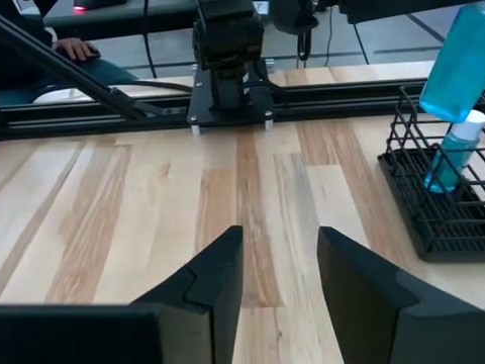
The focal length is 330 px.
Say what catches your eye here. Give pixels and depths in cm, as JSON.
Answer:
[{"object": "blue bottle", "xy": [469, 61], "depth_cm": 19.4}]

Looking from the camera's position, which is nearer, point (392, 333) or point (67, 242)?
point (392, 333)

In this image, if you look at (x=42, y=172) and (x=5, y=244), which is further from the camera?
(x=42, y=172)

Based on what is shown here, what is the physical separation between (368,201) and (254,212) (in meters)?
0.128

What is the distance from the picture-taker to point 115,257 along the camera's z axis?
331 mm

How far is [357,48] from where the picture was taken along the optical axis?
274.8 centimetres

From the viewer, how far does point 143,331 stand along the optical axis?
3.4cm

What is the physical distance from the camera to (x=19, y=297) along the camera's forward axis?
0.995 feet

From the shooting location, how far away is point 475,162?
391 millimetres

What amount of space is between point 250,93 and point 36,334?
19.14 inches

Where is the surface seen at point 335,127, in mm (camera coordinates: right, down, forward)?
(136, -80, 471)

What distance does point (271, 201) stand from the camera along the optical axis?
37.2 cm

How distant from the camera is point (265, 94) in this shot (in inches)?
19.59

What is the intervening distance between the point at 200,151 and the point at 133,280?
7.93 inches

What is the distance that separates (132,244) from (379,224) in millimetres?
257

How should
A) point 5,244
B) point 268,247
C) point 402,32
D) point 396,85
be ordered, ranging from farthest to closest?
point 402,32 > point 396,85 > point 5,244 > point 268,247

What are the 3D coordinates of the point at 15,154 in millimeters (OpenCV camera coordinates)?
(-328, -40, 476)

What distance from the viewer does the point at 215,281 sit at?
6.8 centimetres
